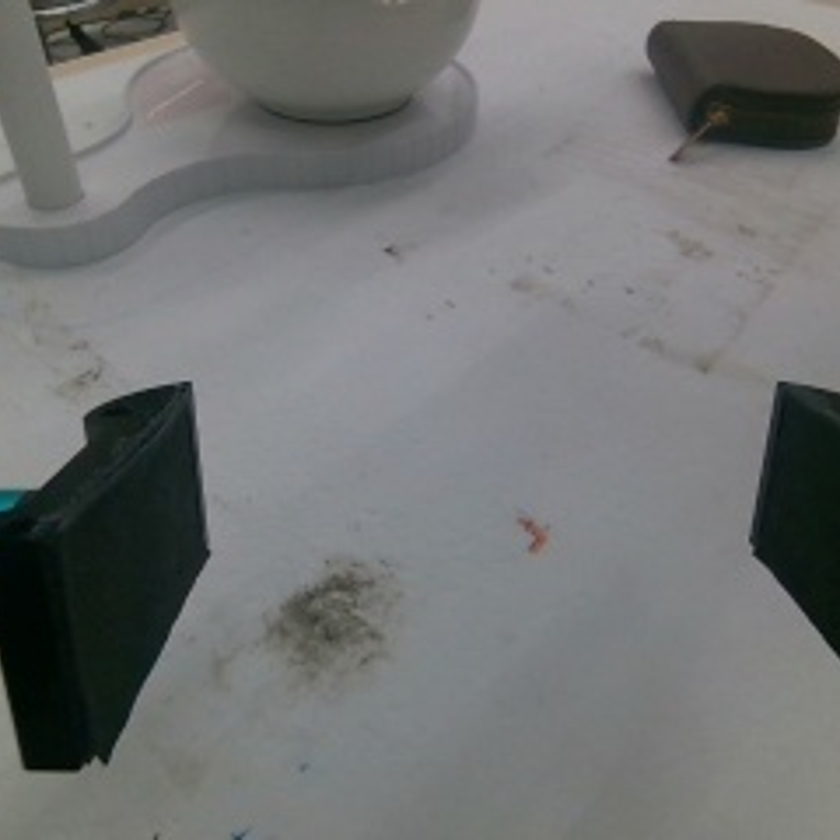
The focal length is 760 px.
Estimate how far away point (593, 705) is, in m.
0.157
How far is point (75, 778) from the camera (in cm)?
14.2
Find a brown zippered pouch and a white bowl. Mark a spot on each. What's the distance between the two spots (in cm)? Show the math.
Brown zippered pouch: at (754, 85), depth: about 35.1 cm
White bowl: at (334, 61), depth: about 29.9 cm
Difference in the image plane: about 19.0 cm
Depth difference = 35.1 - 29.9 = 5.2 cm
Distance = sqrt(difference in the image plane^2 + depth difference^2) = sqrt(19.0^2 + 5.2^2) = 19.7 cm
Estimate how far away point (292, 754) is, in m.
0.147
